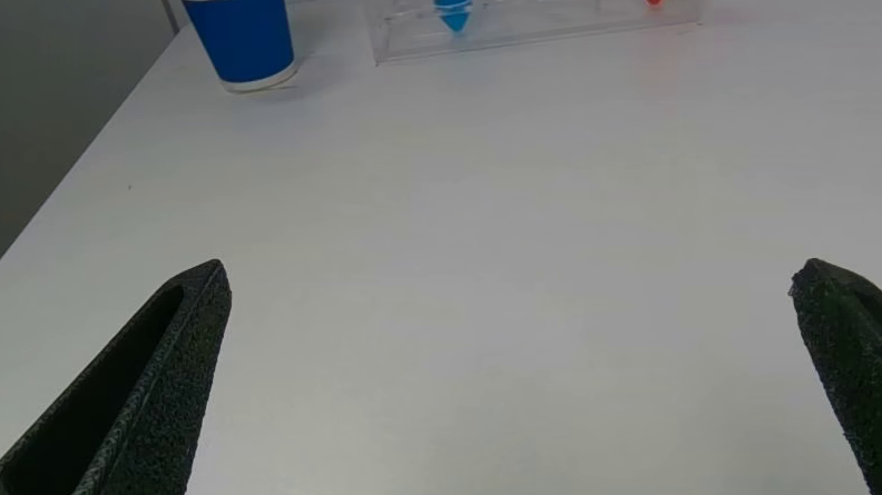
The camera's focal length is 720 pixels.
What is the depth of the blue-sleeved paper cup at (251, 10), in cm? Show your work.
Actual size ≈ 6.4 cm
Edges: (193, 21), (284, 5)
Apparent size = √((284 − 193)² + (21 − 5)²) = 92 px
Distance from the camera = focal length × actual size ÷ apparent size = 720 × 6.4 ÷ 92 = 50.1 cm
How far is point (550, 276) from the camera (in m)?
0.322
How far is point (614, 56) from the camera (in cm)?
47.9
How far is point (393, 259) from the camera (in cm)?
34.7
